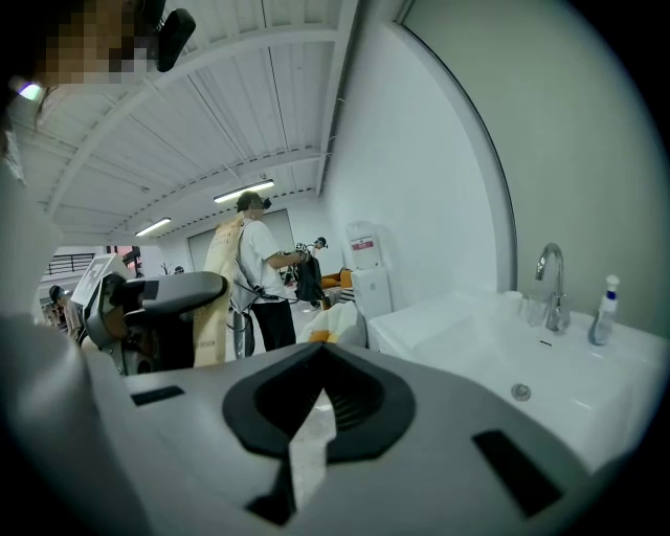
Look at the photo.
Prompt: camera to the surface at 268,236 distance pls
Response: Around 1.08 m.

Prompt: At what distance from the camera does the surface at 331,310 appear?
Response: Around 1.86 m.

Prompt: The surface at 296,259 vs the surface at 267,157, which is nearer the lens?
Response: The surface at 296,259.

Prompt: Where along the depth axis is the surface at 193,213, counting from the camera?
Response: Around 3.13 m.

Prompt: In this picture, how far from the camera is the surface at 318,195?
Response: Around 4.04 m.

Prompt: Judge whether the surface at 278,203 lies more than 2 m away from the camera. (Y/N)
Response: Y.

